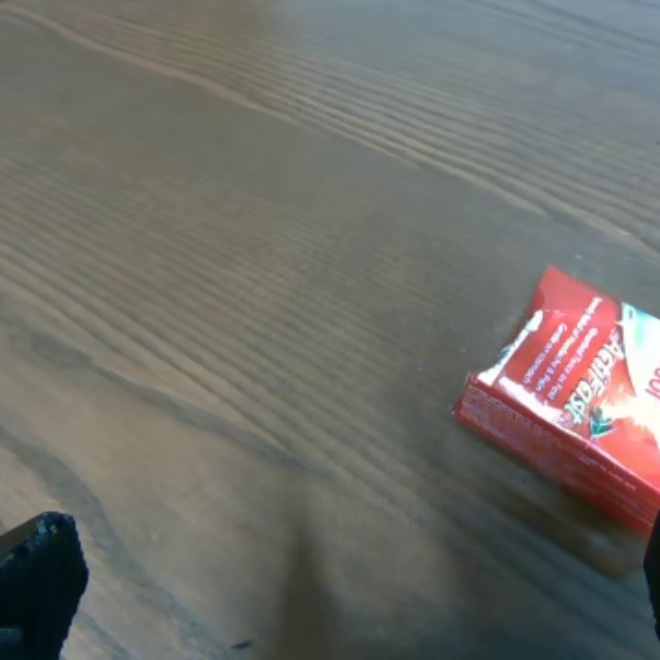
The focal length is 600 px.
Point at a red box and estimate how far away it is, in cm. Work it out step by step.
Position in the image: (605, 396)
Edge pixels: (562, 483), (647, 314)
Span in the image = sqrt((647 - 562)**2 + (483 - 314)**2) = 189 px
True span ~ 6.9 cm
Depth = focal length * true span / span in the image = 600 * 6.9 / 189 = 21.9 cm
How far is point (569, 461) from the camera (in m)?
0.205
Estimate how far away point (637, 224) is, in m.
0.306
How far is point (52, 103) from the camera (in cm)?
37.1
